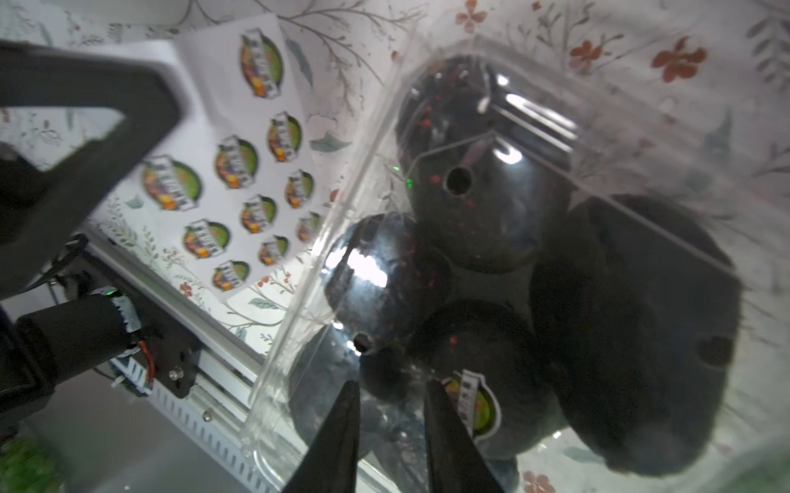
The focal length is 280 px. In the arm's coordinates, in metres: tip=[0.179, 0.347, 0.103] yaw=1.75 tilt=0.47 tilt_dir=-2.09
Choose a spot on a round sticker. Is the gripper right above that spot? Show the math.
Round sticker: pixel (475, 408)
Where the gripper would land: (444, 303)
Offset right in the picture ~ 0.026 m
Offset up in the picture ~ -0.006 m
Picture right, in the arm's axes = (cos(yaw), sin(yaw)) = (cos(1.75), sin(1.75)) = (-0.178, 0.984)
Picture up, in the arm's axes = (-sin(yaw), cos(yaw)) = (-0.984, -0.178)
Move = offset right * picture right + offset up * picture up = 0.026 * (-0.178, 0.984) + (-0.006) * (-0.984, -0.178) = (0.001, 0.027) m
Target = tip + move = (0.179, 0.347) + (0.001, 0.027) = (0.180, 0.374) m
Distance to move = sqrt(0.001**2 + 0.027**2) = 0.027 m
Lined up (within 0.02 m)? 0.027 >= 0.02, so no
